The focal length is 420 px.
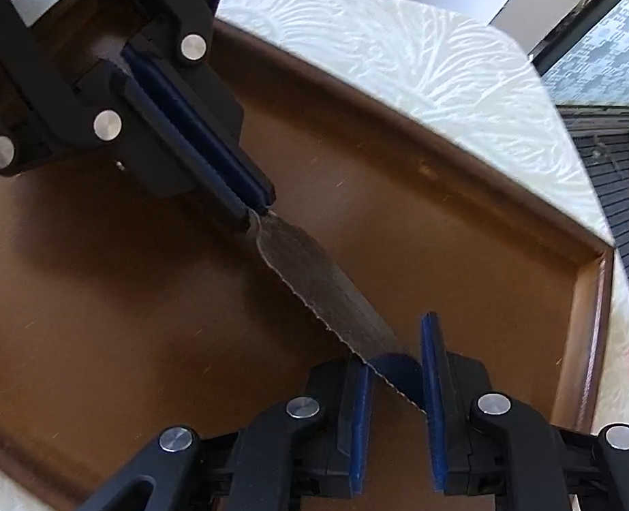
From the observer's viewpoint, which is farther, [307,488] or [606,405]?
[606,405]

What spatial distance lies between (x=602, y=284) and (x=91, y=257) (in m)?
0.201

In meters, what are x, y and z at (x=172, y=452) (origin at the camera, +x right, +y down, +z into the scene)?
(-0.028, 0.037, 0.069)

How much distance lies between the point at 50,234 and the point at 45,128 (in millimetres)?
61

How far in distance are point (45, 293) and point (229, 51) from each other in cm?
11.0

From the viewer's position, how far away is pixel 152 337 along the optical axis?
12.6 centimetres

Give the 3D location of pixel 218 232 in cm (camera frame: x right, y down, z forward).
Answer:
(-3.3, -0.7, 13.9)

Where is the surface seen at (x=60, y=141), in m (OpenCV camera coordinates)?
(-0.060, -0.024, 0.081)

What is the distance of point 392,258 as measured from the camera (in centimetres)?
15.1

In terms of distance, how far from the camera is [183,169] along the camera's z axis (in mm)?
102

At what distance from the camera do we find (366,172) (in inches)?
6.21

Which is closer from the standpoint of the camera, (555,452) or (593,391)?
(555,452)

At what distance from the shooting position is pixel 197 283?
0.134m

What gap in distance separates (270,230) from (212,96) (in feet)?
0.135

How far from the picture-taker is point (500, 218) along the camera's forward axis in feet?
0.535

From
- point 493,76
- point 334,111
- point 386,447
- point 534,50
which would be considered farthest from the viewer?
point 534,50

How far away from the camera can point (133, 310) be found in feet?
0.416

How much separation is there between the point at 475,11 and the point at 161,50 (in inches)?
21.11

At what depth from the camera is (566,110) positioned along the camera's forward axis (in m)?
0.876

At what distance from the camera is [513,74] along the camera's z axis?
0.216 m

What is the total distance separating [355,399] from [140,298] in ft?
0.261

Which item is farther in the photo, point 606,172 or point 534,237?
point 606,172

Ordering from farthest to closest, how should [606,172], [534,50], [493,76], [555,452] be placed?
[606,172] → [534,50] → [493,76] → [555,452]
